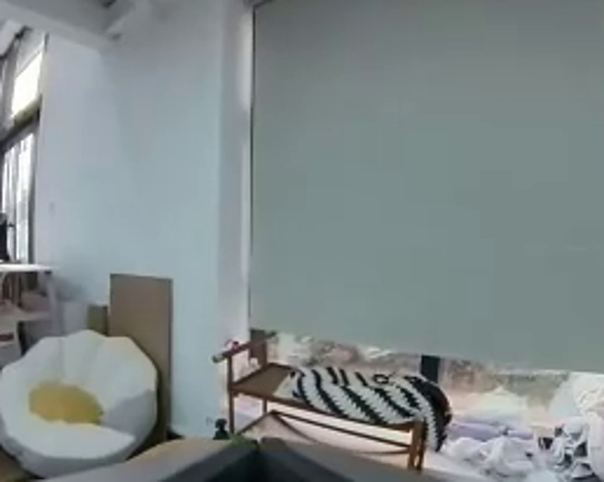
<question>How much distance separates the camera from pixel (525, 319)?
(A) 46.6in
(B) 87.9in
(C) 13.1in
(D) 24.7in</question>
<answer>A</answer>
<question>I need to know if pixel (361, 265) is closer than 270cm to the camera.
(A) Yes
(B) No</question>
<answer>A</answer>
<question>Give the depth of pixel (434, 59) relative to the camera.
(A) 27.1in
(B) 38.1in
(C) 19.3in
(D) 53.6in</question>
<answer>D</answer>
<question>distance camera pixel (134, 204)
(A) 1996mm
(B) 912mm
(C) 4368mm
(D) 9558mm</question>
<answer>A</answer>
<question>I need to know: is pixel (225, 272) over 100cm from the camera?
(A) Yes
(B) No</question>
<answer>A</answer>
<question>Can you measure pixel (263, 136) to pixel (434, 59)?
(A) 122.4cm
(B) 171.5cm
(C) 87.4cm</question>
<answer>C</answer>
